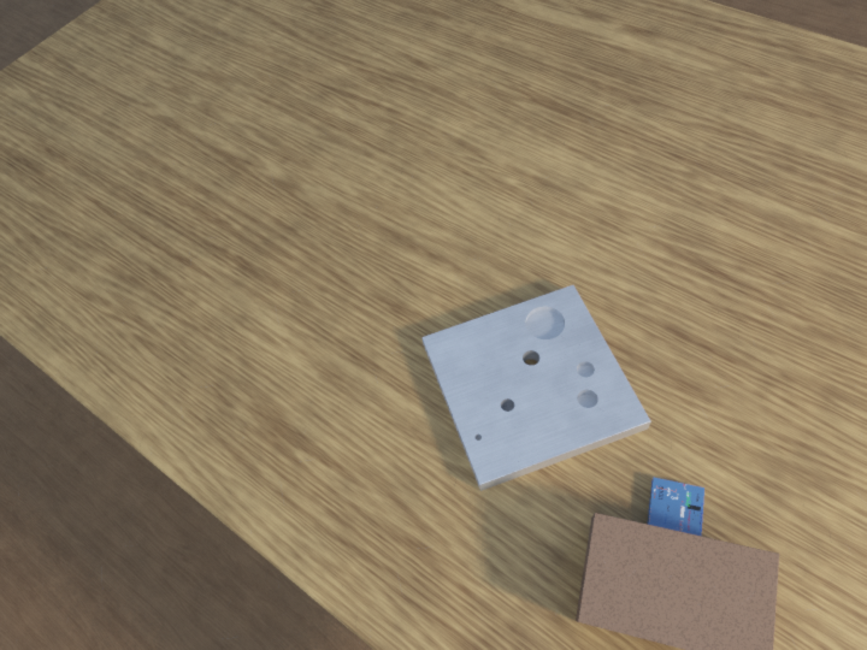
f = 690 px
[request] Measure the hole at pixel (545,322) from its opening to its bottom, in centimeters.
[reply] 0.7
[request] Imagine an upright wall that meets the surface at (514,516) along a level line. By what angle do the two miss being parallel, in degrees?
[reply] 90
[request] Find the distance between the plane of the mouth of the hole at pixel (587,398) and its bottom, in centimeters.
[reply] 1.2
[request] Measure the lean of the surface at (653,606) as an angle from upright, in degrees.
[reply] 80
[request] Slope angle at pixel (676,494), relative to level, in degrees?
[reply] 0
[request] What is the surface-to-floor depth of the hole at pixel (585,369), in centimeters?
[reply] 0.9
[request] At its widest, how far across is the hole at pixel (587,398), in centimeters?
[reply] 2.2
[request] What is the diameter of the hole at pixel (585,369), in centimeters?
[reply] 1.9
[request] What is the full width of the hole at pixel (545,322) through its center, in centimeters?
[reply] 4.5
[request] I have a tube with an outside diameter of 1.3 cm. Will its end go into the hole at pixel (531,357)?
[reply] Yes.
